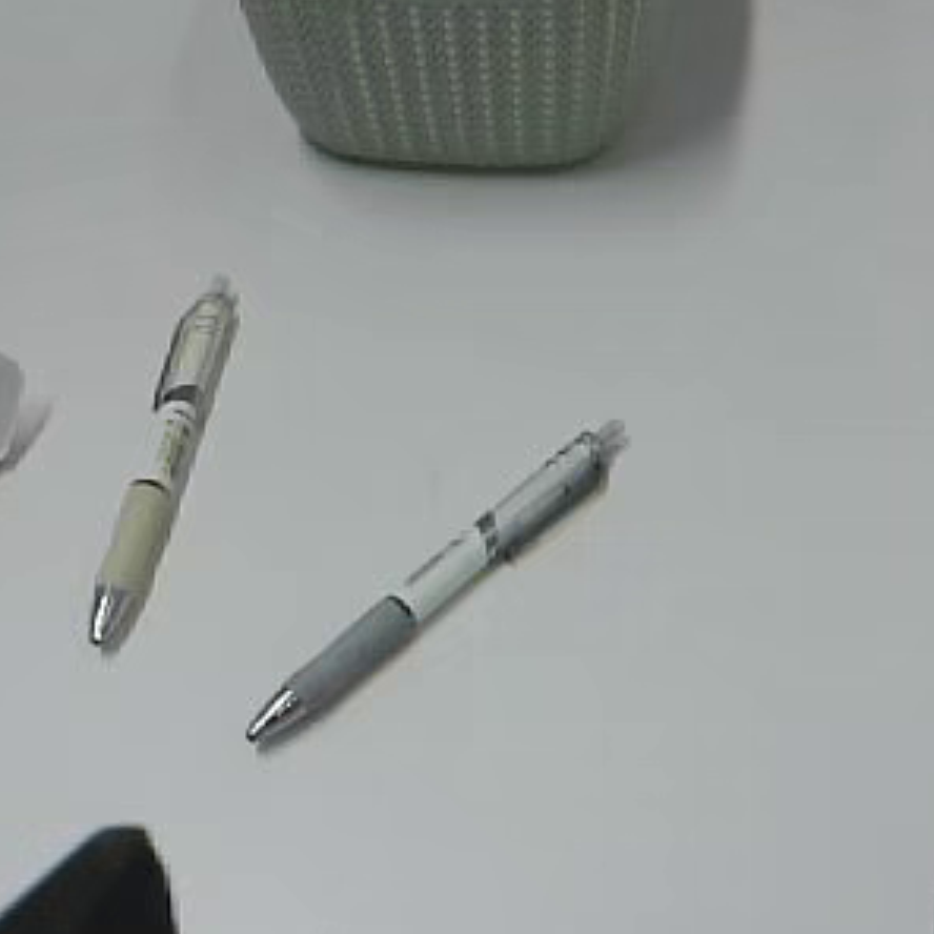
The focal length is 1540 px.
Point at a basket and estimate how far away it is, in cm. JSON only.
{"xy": [424, 39], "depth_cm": 48.4}
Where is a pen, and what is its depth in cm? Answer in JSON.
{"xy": [579, 468], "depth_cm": 43.9}
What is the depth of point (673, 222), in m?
0.515
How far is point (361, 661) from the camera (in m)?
0.402
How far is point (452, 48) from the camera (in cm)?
48.5
